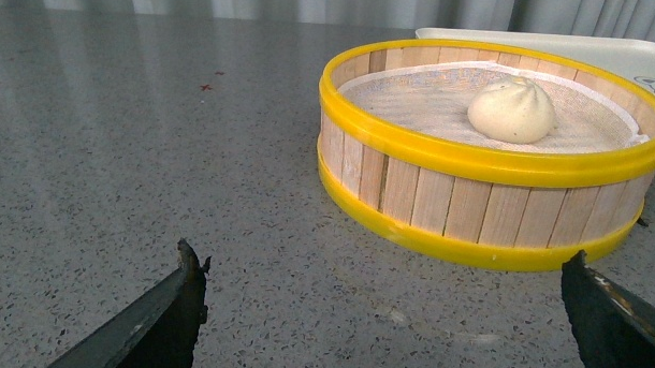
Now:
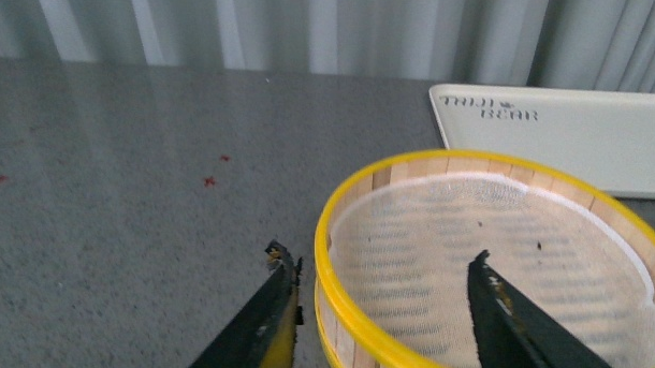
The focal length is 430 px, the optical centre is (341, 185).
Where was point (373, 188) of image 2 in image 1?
[370, 71]
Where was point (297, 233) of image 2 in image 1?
[296, 120]
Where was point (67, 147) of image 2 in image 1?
[58, 64]
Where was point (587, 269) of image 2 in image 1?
[573, 129]
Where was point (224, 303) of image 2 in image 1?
[228, 163]
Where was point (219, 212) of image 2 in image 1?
[217, 107]
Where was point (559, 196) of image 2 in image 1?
[545, 76]
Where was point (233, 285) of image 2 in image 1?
[236, 152]
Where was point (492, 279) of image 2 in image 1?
on the gripper
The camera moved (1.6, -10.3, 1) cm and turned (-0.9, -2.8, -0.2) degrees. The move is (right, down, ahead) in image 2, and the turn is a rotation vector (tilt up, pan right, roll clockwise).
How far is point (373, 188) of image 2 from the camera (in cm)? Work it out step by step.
Match in image 1: (370, 71)
Lens distortion: small
With the camera's turn undone = (370, 71) rotated by (0.9, 2.8, 0.2) degrees = (392, 63)
Shift in y = 63 − 188 = -125 px
Pixels from centre = 63 − 185 = -122 px
Depth = (focal length × move down − pixels from centre × move ahead) / shift = (430 × (-10.3) − (-122) × 1) / (-125) = (-4429 − (-122)) / (-125) = -4307 / (-125) = 34.5 cm
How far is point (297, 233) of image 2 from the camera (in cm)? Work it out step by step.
Match in image 1: (296, 120)
Lens distortion: small
With the camera's turn undone = (296, 120) rotated by (0.9, 2.8, 0.2) degrees = (317, 113)
Shift in y = 113 − 233 = -120 px
Pixels from centre = 113 − 185 = -72 px
Depth = (focal length × move down − pixels from centre × move ahead) / shift = (430 × (-10.3) − (-72) × 1) / (-120) = (-4429 − (-72)) / (-120) = -4357 / (-120) = 36.3 cm
